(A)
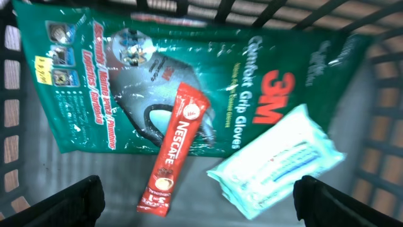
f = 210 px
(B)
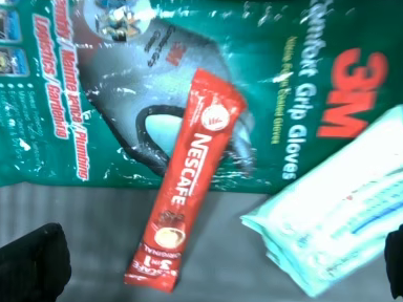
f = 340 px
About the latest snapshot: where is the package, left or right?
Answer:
right
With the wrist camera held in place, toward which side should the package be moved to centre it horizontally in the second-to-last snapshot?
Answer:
left
